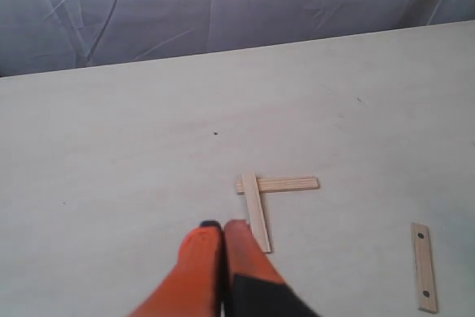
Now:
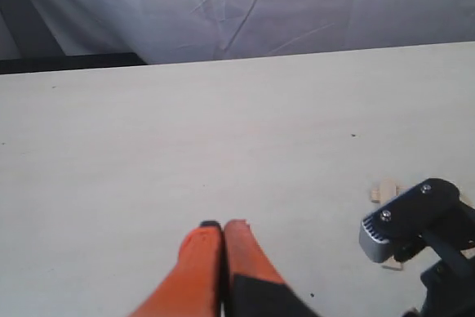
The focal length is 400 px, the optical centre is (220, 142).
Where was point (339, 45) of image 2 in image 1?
[203, 48]
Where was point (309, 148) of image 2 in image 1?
[176, 150]
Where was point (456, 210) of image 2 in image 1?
moved
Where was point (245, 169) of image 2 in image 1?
[111, 179]
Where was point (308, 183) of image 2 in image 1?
[177, 185]
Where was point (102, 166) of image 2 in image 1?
out of view
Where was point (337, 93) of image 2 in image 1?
[200, 95]
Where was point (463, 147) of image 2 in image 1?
[310, 135]
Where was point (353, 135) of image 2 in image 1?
[215, 133]
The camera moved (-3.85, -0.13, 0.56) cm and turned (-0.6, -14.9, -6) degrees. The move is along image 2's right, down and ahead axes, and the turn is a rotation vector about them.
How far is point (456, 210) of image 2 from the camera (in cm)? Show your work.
Match in image 1: it moved, so can't triangulate
Estimated depth ≈ 24.4 cm
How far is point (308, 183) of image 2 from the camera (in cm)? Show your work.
Match in image 1: (177, 185)
Lens distortion: small
Corrected for the turn = (177, 185) rotated by (0.6, 14.9, 6) degrees = (277, 182)
Shift in x = 277 - 308 = -31 px
Pixels from centre = 277 - 220 = 57 px
Depth = (focal length * move right - pixels from centre * move ahead) / shift = (400 * (-3.85) - 57 * 0.56) / (-31) = (-1540 - 31.92) / (-31) = -1571.92 / (-31) = 50.7 cm
